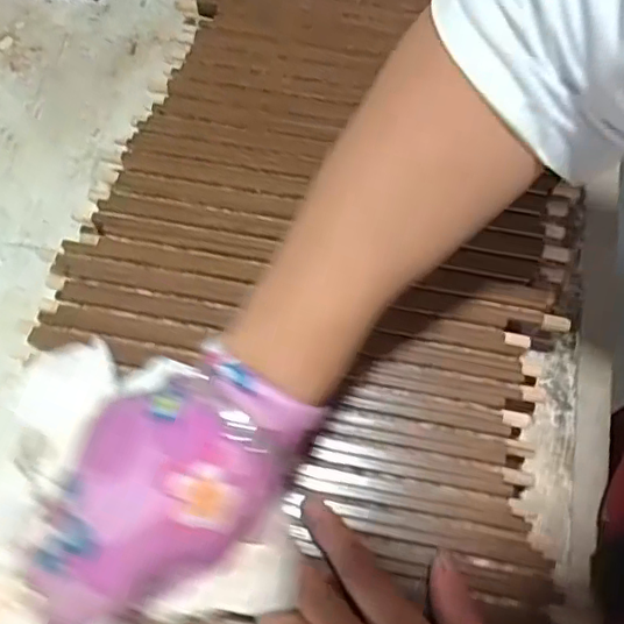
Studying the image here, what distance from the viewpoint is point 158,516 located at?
262 mm

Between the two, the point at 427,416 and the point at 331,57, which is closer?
the point at 427,416

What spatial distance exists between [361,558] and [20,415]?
17.8cm

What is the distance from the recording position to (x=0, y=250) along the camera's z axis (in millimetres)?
443

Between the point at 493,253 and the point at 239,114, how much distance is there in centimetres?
18.5

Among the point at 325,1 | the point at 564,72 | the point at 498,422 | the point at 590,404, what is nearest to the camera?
the point at 564,72

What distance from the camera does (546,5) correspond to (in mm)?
240

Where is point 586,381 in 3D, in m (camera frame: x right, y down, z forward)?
(0.170, 0.043, 0.414)

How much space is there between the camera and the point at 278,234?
15.46 inches

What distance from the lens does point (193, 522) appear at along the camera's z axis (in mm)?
266

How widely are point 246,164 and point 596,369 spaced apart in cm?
25.2

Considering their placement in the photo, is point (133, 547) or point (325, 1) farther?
point (325, 1)

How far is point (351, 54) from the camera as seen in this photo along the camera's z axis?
447 millimetres

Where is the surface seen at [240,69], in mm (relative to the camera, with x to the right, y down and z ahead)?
(-48, -163, 445)

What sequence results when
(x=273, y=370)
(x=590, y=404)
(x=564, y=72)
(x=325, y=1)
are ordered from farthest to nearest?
(x=325, y=1) > (x=590, y=404) > (x=273, y=370) > (x=564, y=72)

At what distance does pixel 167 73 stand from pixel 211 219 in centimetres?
12.4

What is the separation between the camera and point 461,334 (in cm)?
36.9

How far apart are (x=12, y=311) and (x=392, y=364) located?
24.4 cm

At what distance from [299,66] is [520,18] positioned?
8.75 inches

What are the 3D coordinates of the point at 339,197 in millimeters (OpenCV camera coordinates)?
(12, -50, 290)

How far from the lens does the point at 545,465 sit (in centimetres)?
38.8

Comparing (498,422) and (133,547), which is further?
(498,422)

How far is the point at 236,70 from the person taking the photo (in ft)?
1.457
